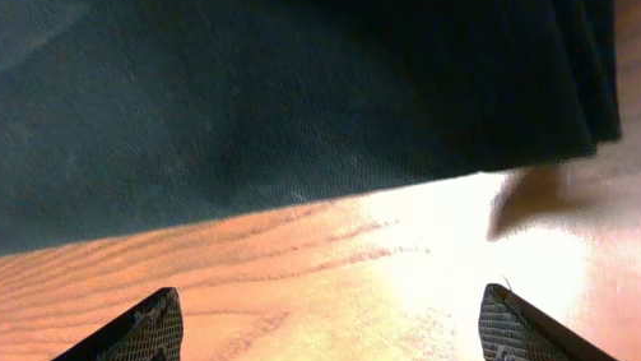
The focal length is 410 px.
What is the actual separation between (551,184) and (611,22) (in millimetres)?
35

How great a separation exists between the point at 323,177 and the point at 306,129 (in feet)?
0.05

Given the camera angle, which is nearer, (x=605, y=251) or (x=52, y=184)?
(x=605, y=251)

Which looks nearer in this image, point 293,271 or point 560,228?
point 560,228

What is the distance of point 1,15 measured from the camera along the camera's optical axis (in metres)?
0.12

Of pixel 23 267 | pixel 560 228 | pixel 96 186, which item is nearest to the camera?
pixel 560 228

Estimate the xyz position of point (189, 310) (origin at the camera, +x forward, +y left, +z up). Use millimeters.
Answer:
(173, 54, -54)

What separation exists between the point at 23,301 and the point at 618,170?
275 millimetres

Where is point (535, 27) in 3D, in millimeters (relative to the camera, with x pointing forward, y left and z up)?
(75, -40, 28)

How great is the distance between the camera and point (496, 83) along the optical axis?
8.3 cm

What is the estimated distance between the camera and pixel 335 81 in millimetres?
94

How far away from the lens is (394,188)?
0.11m

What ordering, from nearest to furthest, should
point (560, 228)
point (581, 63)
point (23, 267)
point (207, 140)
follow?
point (581, 63)
point (560, 228)
point (207, 140)
point (23, 267)

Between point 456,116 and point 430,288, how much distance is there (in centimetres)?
5.5

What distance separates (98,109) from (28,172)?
2.07 inches

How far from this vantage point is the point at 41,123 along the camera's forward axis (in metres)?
0.14

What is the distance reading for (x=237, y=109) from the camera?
4.27 inches

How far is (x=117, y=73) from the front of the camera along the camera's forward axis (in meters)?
0.12

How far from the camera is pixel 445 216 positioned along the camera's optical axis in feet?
0.34

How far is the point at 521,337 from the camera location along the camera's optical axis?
0.07 meters

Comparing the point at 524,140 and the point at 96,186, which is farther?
the point at 96,186

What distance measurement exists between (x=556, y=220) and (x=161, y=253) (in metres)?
0.13

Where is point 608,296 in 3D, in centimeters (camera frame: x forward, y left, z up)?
(10.2, -7.2, -2.9)
